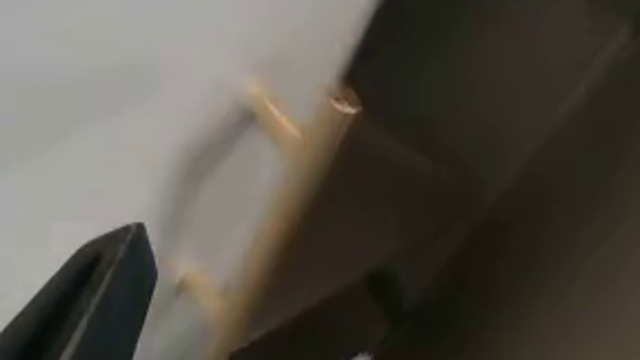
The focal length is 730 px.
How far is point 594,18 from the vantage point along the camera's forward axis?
569mm

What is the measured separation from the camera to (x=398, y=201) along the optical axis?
27.30 inches

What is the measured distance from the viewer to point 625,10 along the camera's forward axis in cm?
56.0

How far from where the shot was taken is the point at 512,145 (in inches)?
26.43

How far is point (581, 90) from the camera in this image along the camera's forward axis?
615mm
